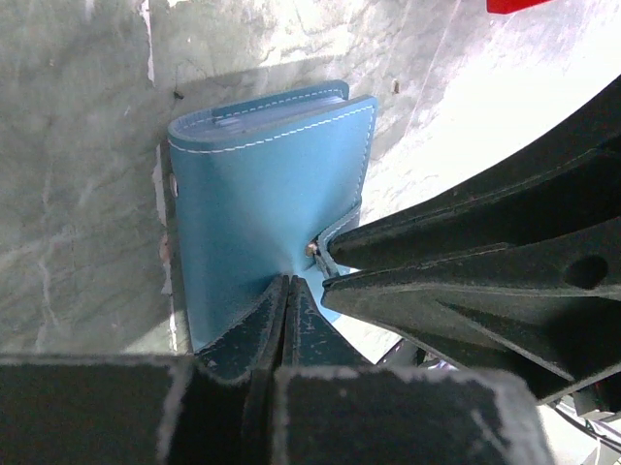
**Question:** From where the camera sits, does point (554,246) lie nearer than point (316,229)?
**Answer:** yes

**Question:** Checking: how far is point (189,73) from my camera right now in inches?
**Answer:** 4.3 inches

**Question:** From the camera, how far is point (336,170) in inches?
**Answer:** 5.5 inches

**Question:** Measure point (309,36) to point (204,329), straight line. In inches, please.
**Answer:** 4.0 inches

**Question:** Is it more than 3 inches from the camera to point (367,119)?
**Answer:** yes

**Question:** Length of the straight line joining point (554,246) and point (367,119) in inches?
**Answer:** 2.7 inches

**Question:** Please tell me the depth of point (204,329) as seen from the camera. In inches, please.
**Answer:** 5.4 inches

